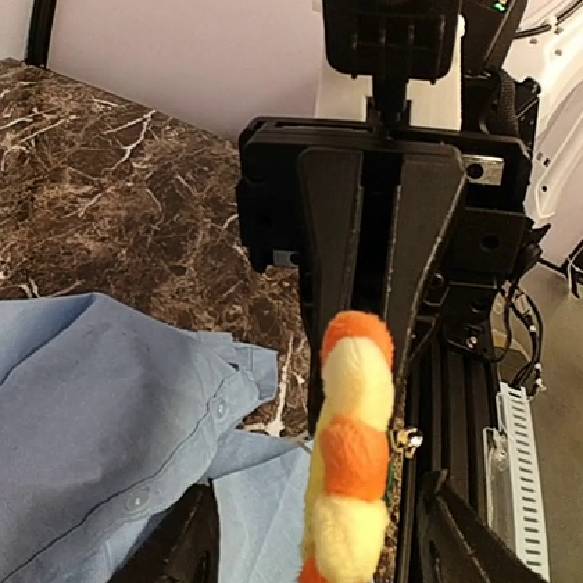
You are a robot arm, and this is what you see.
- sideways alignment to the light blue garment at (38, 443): Left: 0.13 m
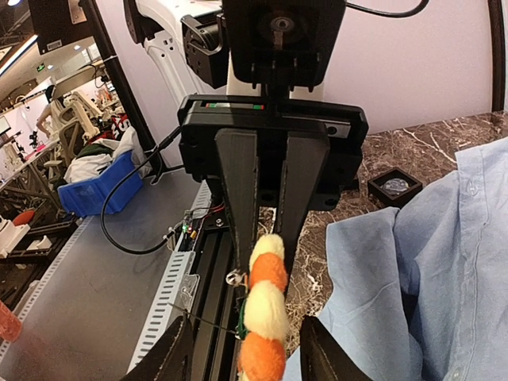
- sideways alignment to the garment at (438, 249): Right: 0.17 m
